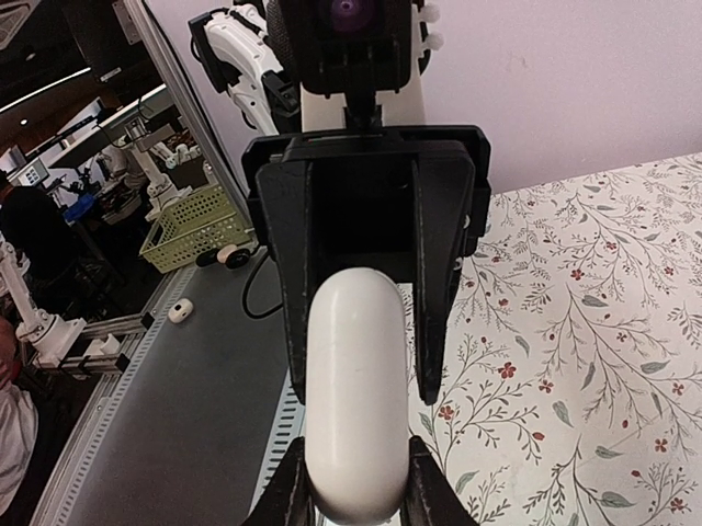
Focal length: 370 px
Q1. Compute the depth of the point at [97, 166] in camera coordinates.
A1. Maybe 119 inches.

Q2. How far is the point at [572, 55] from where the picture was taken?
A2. Around 19 inches.

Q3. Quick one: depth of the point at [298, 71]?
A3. Somewhere near 4 inches.

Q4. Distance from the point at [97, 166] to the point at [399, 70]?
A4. It comes to 156 inches.

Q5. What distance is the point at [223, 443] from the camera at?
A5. Close to 16 inches.

